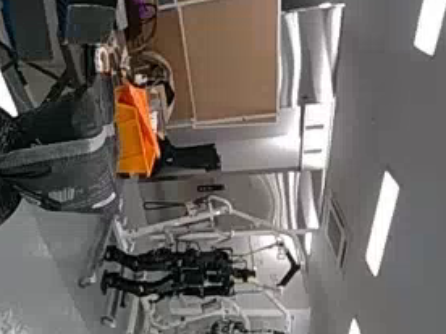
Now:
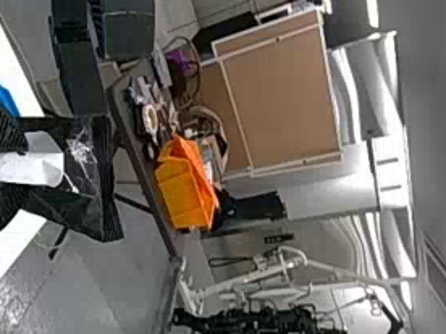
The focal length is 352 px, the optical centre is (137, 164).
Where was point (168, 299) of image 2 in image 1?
[102, 237]
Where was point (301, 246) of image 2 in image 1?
[229, 196]
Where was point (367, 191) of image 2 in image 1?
[293, 152]
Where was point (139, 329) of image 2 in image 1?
[72, 263]
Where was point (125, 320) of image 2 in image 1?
[59, 254]
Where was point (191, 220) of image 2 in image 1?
[132, 166]
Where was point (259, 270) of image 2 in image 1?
[189, 215]
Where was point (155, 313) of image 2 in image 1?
[89, 250]
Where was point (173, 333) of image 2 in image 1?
[104, 267]
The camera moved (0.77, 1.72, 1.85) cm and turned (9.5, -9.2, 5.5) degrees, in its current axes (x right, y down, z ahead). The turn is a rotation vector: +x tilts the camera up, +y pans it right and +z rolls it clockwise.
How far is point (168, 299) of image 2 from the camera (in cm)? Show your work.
In image 1: (102, 237)
Lens distortion: small
With the camera's turn undone = (102, 237) rotated by (-9.5, 9.2, -5.5) degrees = (169, 301)
Shift in y = 301 − 299 = 2 px, too small to triangulate
Depth by eye ≈ 314.4 cm
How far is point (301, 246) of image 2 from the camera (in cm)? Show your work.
In image 1: (229, 196)
Lens distortion: small
With the camera's turn undone = (229, 196) rotated by (-9.5, 9.2, -5.5) degrees = (302, 247)
Shift in x = 302 − 301 = 1 px, too small to triangulate
Depth by eye ≈ 483.7 cm
